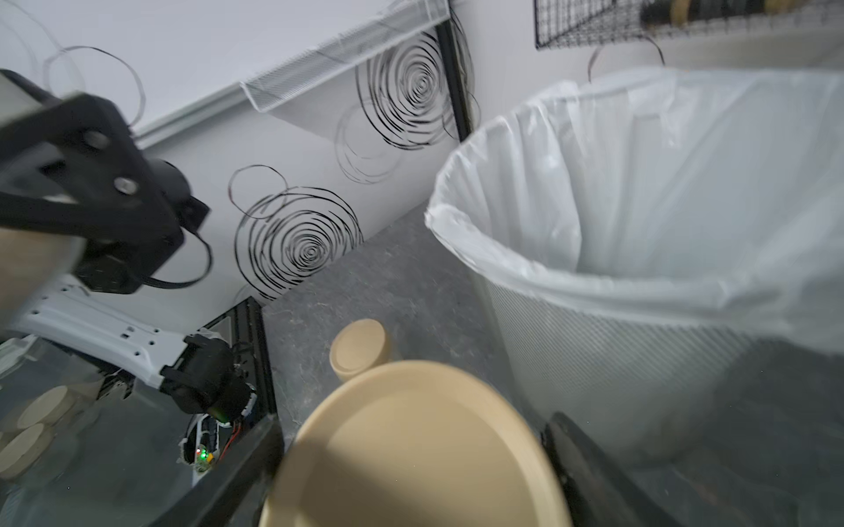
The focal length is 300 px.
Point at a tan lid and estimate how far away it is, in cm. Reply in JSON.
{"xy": [361, 343], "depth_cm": 38.9}
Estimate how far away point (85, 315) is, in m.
0.371
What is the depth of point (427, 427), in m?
0.087
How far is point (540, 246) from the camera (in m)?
0.348
